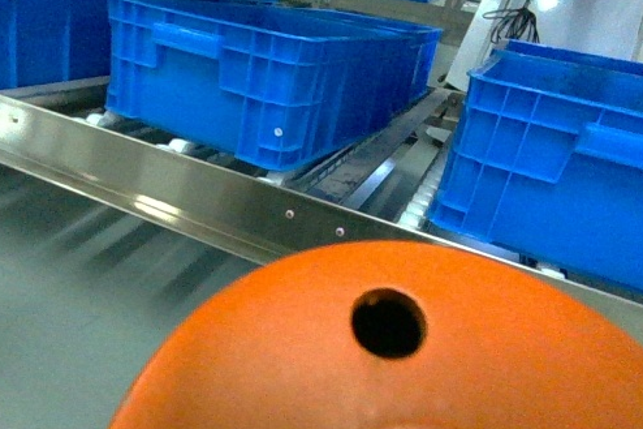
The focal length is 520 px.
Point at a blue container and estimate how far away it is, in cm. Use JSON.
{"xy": [268, 85], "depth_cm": 61.0}
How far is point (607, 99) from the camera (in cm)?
81.1
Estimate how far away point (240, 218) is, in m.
0.595
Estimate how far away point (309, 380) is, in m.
0.069
